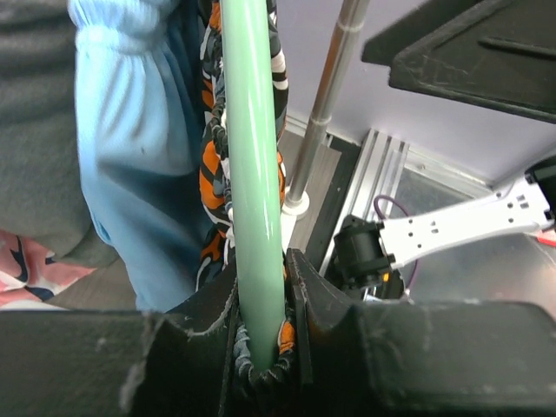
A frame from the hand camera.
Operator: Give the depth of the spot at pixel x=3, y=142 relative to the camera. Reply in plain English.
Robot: From the lens, the spot at pixel x=3, y=142 is about 0.318 meters away.
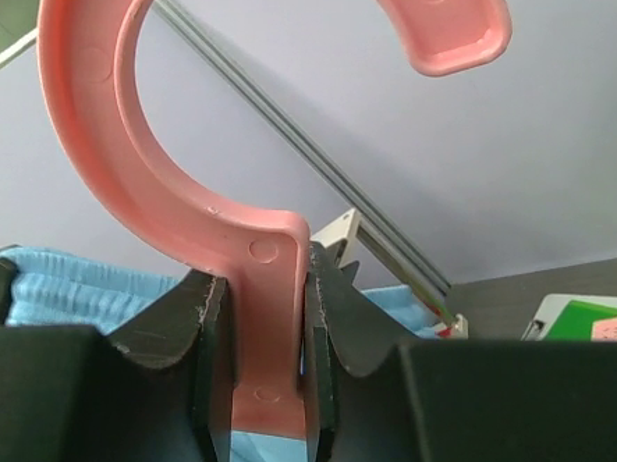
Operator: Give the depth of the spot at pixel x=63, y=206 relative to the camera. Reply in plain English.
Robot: From the lens, the spot at pixel x=63, y=206 is about 0.872 meters away.
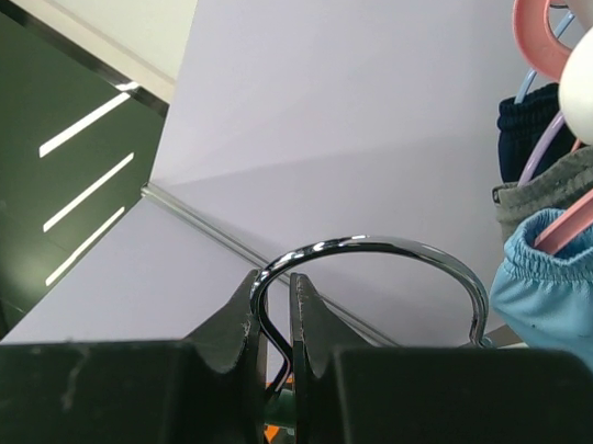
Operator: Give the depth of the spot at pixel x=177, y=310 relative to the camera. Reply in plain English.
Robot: From the lens, the spot at pixel x=177, y=310 is about 1.048 meters away.
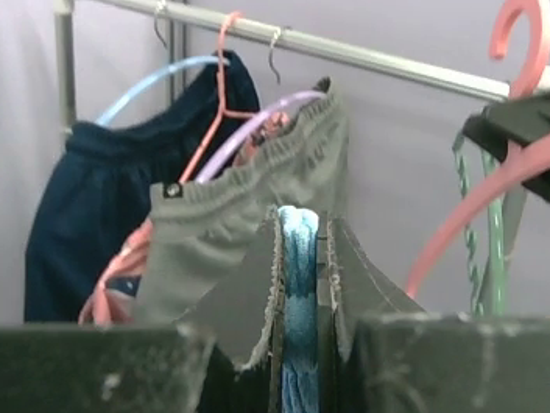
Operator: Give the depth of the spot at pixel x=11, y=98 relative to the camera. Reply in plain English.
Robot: From the lens, the spot at pixel x=11, y=98 is about 0.820 meters away.
